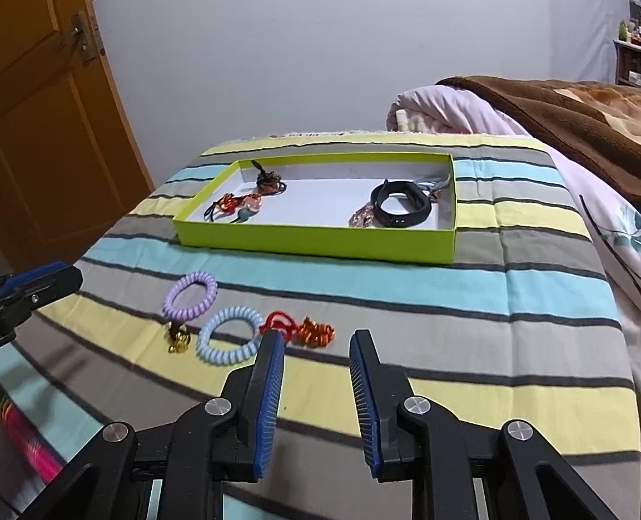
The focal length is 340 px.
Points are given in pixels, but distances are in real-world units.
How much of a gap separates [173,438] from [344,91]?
4.855 feet

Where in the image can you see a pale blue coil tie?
(222,358)

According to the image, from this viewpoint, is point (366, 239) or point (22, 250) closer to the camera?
point (366, 239)

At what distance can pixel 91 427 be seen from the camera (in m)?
0.188

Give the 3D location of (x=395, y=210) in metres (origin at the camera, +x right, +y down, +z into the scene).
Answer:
(0.076, -0.049, 0.337)

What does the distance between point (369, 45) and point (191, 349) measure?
1398 mm

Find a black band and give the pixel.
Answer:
[400, 208]

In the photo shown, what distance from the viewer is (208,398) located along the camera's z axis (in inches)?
8.14

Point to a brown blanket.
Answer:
(622, 133)

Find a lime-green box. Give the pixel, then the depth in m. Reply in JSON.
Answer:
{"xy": [317, 246], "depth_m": 0.294}

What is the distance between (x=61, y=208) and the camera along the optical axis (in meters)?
1.094

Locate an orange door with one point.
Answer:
[28,105]

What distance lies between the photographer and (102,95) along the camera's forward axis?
0.848 meters

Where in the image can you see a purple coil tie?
(189, 316)

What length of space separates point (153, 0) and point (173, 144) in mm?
662

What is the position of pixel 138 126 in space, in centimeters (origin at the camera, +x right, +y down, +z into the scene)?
(-80.0, -58.5, 127.1)

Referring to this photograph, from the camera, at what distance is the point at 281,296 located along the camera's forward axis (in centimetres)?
27.3

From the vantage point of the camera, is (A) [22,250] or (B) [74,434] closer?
(B) [74,434]

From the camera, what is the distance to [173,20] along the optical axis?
102.1cm

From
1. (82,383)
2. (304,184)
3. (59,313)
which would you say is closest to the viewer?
(82,383)

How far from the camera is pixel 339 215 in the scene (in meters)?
0.348

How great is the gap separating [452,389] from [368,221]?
175mm

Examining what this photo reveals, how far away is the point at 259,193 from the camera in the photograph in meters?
0.402
